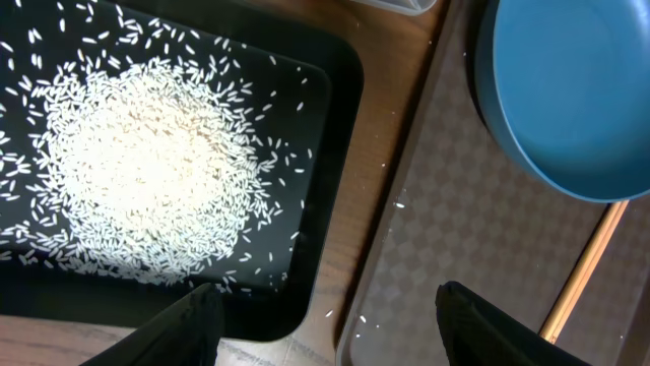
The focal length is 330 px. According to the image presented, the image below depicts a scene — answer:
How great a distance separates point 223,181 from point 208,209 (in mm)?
22

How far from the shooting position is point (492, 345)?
6.6 centimetres

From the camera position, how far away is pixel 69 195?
0.659 ft

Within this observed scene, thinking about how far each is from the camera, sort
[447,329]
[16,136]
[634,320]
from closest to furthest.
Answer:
[447,329], [16,136], [634,320]

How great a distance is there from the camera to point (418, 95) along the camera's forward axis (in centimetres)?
24.6

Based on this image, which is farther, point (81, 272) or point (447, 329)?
point (81, 272)

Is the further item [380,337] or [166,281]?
[380,337]

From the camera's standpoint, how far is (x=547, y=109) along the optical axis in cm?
26.4

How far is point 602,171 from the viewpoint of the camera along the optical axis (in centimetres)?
25.7

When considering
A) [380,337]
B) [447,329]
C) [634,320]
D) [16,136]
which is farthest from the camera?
[634,320]

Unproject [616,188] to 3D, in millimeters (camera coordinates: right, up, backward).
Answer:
(212, -4, -240)

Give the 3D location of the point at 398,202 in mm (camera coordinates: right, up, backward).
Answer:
(53, -14, -249)

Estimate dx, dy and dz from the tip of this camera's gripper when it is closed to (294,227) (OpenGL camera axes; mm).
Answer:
(-23, 3, -138)

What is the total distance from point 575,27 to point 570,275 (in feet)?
0.691

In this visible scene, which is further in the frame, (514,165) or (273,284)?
(514,165)

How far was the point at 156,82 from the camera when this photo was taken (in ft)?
0.670

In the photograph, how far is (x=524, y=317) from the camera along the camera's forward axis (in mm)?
287

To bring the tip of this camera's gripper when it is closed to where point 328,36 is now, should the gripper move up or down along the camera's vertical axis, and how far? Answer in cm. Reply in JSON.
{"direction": "up", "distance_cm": 11.8}

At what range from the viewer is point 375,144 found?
24.3 centimetres

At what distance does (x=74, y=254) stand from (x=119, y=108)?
0.316 feet

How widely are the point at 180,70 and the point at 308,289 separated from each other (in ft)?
0.527

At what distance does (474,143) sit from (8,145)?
309mm

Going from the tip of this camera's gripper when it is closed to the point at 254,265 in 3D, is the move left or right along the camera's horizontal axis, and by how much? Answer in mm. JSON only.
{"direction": "left", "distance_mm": 50}

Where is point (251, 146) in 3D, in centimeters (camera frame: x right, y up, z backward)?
(-5.1, 2.5, -22.1)

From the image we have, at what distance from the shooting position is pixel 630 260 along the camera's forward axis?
0.306 metres

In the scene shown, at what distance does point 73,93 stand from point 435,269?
0.905 ft

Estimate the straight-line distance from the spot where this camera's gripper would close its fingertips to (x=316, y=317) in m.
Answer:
0.167
